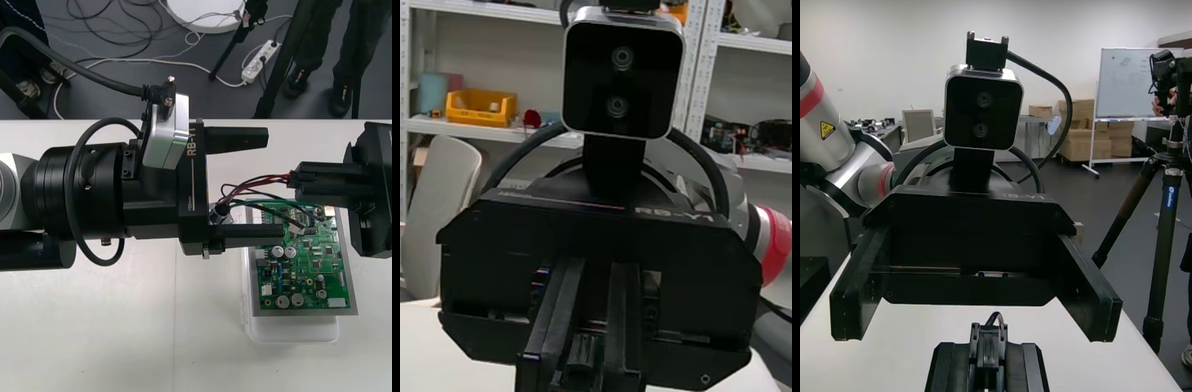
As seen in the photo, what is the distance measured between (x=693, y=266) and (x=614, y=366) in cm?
6.5

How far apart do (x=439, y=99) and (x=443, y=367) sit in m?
2.173

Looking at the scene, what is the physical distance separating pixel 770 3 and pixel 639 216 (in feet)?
10.352

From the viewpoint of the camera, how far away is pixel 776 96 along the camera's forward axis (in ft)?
10.130

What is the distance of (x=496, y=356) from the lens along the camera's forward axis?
0.179 metres

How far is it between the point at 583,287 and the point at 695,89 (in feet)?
8.313

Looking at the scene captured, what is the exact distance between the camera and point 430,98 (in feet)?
8.768

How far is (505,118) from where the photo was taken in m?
2.558

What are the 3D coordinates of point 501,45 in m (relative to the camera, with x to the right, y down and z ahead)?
(-0.549, -0.874, 2.911)

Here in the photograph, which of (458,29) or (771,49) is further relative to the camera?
(458,29)

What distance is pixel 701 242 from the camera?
164mm

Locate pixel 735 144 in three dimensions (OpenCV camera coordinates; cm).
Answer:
(74.5, -27.2, 267.1)

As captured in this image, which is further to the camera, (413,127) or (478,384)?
(413,127)

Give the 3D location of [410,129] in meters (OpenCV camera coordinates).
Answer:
(-0.941, -0.335, 2.497)

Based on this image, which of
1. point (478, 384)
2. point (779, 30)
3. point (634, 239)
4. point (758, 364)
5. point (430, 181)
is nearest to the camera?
point (634, 239)

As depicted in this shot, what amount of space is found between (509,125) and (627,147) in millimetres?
2469

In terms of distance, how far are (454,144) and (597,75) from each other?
3.929ft

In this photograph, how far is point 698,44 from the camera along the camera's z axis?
2530 millimetres

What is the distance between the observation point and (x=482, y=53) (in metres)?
2.916

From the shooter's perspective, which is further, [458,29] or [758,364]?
[458,29]

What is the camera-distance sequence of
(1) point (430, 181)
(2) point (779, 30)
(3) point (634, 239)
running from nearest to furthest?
1. (3) point (634, 239)
2. (1) point (430, 181)
3. (2) point (779, 30)

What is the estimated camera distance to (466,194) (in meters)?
1.068

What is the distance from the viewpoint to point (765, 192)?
3.189 metres
